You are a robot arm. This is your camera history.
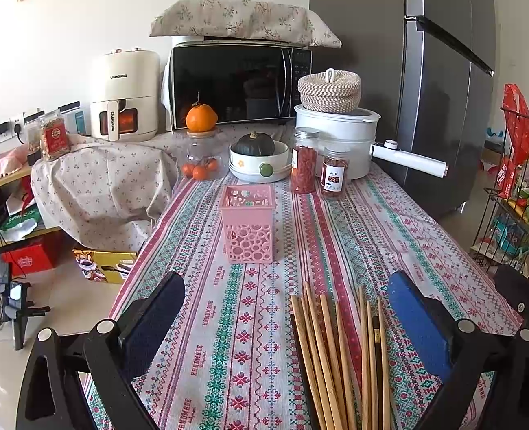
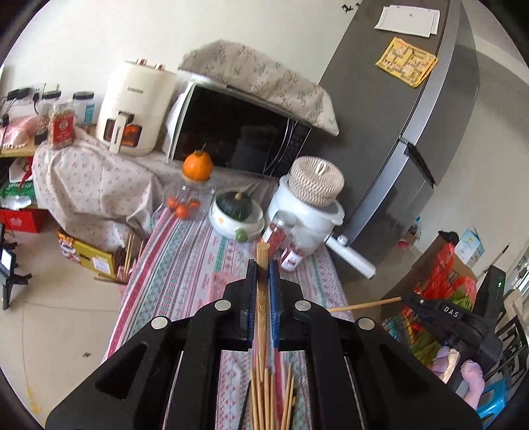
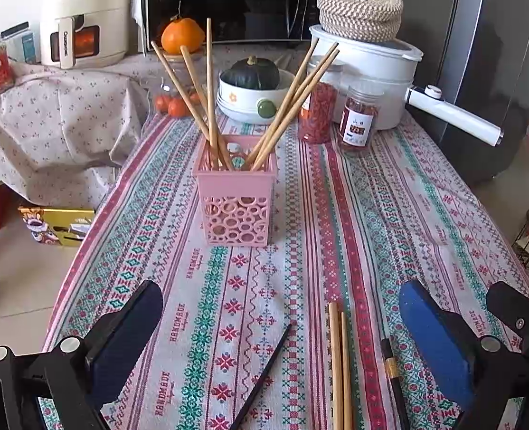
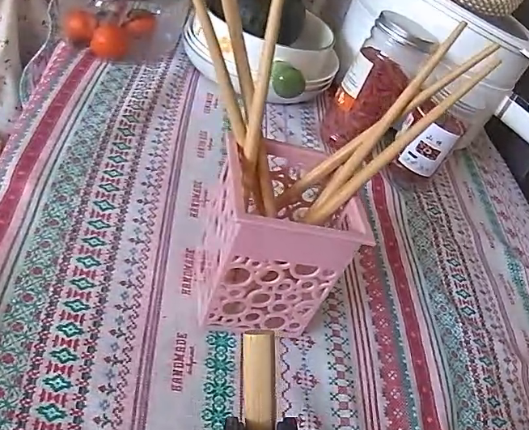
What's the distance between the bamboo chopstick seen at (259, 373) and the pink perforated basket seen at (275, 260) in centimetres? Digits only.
16
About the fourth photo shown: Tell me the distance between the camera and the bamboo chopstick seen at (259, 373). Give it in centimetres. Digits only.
12
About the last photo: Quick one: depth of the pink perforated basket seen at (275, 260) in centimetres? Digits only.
28
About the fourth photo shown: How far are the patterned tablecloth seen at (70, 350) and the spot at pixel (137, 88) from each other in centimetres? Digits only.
30
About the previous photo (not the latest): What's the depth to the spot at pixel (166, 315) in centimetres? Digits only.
26
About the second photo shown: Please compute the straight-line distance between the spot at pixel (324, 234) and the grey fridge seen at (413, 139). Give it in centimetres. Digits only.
49
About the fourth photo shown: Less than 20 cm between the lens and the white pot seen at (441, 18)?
no
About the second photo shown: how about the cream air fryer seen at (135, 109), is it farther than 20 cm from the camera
yes
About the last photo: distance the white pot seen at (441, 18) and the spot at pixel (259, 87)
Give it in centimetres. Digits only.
31
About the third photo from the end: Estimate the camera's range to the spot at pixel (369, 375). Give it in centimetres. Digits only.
4
